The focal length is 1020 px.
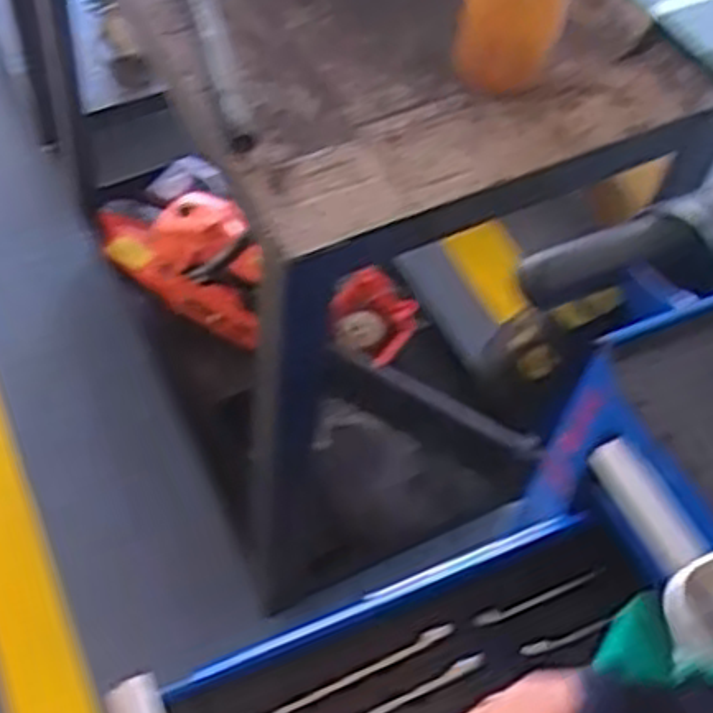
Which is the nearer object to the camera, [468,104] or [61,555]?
[468,104]

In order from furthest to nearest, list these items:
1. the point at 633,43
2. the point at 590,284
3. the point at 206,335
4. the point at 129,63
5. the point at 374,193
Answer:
the point at 129,63
the point at 206,335
the point at 633,43
the point at 374,193
the point at 590,284

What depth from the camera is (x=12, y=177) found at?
6.327 ft

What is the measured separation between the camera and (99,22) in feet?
6.657

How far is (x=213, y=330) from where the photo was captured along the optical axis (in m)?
1.611

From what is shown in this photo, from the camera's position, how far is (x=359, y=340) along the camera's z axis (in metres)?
1.648

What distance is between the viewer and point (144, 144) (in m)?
1.901

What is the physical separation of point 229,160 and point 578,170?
0.971 feet

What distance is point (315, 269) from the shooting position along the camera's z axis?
2.689ft

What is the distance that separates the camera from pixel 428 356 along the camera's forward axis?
163.0 cm

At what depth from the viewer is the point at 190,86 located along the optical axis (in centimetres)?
93.8

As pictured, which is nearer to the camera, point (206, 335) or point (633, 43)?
point (633, 43)

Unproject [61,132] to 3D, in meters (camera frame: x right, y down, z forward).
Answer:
(-0.572, -0.435, 1.889)

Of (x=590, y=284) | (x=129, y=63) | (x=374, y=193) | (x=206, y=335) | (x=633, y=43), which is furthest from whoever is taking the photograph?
(x=129, y=63)

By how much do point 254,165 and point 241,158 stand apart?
0.051 feet

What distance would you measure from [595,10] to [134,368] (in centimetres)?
101.5

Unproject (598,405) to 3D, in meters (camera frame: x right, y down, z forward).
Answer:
(0.142, 0.027, 0.638)

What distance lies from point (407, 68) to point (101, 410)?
1.022 m

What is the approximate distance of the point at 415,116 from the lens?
0.938 meters

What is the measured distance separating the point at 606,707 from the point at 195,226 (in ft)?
4.366

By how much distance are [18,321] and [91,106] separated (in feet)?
1.464

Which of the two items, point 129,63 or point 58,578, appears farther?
point 129,63

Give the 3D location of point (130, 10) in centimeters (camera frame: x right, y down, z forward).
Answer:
(-23.8, -36.7, 102.3)
